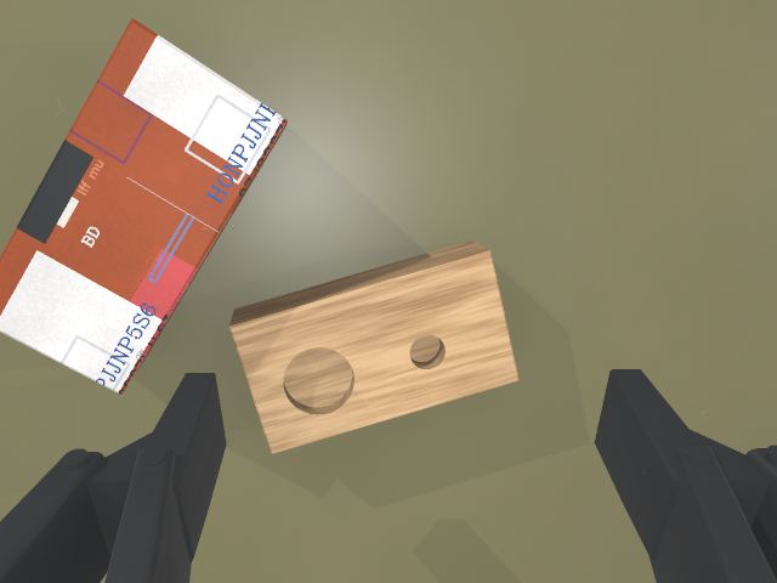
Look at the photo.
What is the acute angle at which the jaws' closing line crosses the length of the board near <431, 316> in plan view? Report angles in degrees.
14 deg
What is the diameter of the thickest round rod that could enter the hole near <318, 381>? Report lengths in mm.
20 millimeters
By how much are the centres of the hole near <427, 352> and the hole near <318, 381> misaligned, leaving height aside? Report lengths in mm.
32 millimeters
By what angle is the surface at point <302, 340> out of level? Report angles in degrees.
0 deg
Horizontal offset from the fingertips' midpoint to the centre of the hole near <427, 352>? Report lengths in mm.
12 millimeters
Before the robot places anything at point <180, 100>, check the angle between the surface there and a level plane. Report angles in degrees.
0 deg
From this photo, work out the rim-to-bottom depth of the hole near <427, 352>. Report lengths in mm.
7 millimeters
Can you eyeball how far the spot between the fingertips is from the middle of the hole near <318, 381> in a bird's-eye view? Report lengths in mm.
21 millimeters
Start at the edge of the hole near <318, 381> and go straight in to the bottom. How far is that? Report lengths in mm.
5 millimeters
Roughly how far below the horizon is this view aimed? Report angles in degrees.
74 deg
